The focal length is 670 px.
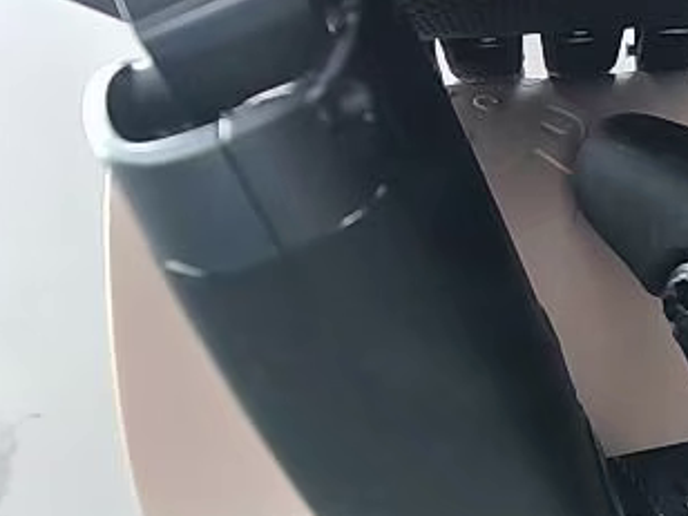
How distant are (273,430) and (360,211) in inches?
1.06

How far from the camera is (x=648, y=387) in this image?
0.118 meters

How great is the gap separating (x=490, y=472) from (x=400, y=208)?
0.033 metres

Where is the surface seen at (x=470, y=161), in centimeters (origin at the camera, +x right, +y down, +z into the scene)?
(1.3, -1.0, 6.9)

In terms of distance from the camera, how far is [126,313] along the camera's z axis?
126 mm

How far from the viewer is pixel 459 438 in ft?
0.242

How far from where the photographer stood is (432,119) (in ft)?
0.212

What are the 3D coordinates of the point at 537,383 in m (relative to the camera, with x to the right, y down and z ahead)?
(0.022, 0.014, 0.074)

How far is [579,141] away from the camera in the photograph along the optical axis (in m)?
0.108

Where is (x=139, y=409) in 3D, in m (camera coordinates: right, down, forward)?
(-0.034, 0.026, 0.129)

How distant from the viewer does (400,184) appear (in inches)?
2.45

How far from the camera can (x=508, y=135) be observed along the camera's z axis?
112 mm

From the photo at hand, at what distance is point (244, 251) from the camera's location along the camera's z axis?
6.4cm

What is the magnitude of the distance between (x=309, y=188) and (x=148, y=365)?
76mm

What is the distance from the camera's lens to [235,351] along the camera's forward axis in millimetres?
70

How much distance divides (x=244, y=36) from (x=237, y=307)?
0.025 metres

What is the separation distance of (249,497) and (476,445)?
0.068 meters
